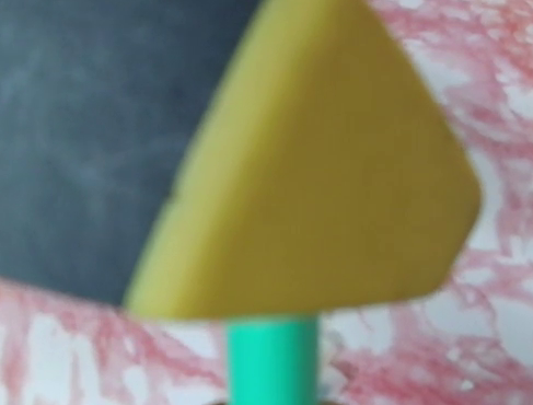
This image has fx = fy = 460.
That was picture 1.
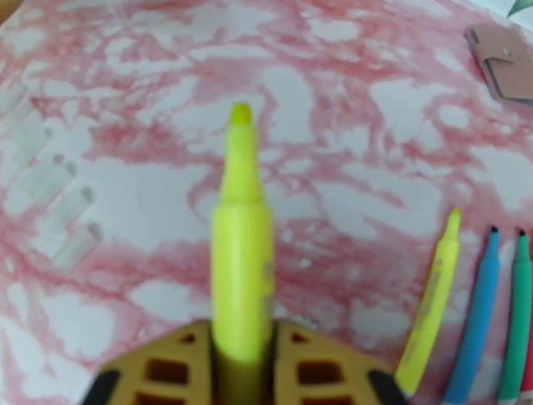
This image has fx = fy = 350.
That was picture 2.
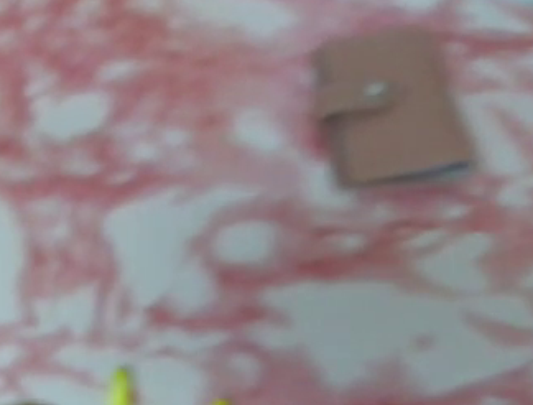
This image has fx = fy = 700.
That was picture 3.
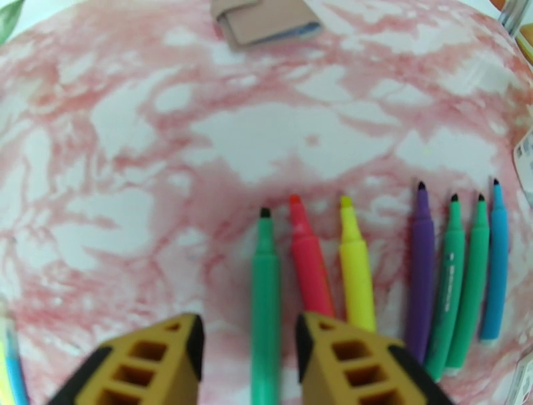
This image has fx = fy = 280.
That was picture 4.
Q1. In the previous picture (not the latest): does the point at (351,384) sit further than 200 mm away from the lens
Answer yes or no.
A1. Yes

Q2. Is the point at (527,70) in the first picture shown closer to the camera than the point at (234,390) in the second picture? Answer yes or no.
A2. No

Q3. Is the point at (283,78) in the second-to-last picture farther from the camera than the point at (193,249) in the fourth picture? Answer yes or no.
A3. Yes

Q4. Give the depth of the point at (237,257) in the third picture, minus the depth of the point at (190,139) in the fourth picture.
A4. 174 mm

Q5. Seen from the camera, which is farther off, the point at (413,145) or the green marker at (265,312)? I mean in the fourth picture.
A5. The point at (413,145)

